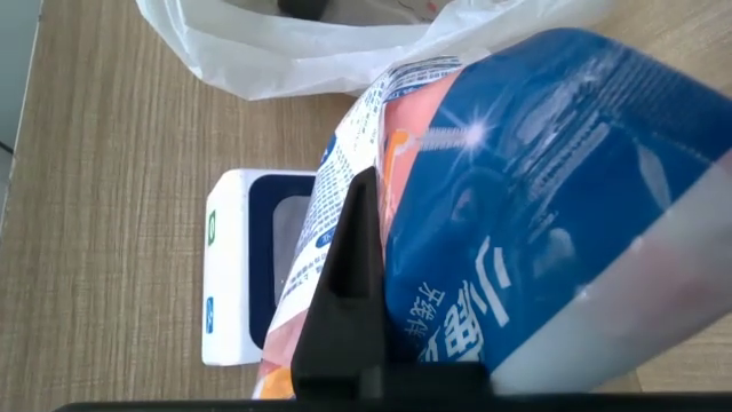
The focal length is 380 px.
[INFO] the spot at pixel (661, 28) or the spot at pixel (55, 196) farther away: spot at pixel (661, 28)
[INFO] shallower of the spot at pixel (132, 278) and the spot at pixel (273, 48): spot at pixel (132, 278)
[INFO] scanner (x, y): (244, 275)
